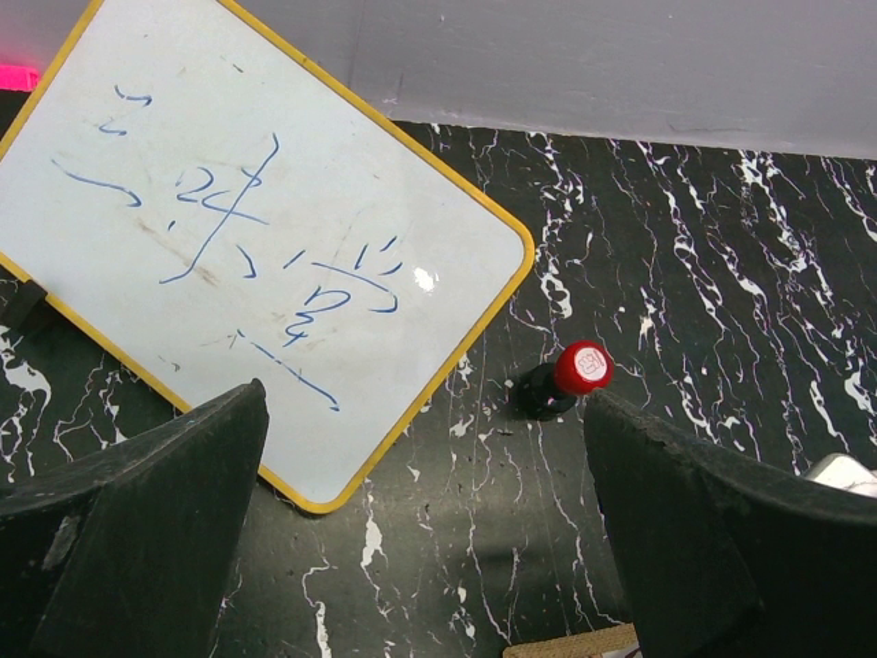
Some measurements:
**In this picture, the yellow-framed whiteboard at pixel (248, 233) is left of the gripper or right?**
Confirmed: left.

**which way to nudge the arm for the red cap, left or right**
The answer is right.

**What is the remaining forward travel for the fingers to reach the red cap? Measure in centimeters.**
About 13 cm, forward only.

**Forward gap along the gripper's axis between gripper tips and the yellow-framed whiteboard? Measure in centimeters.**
Still 16 cm.

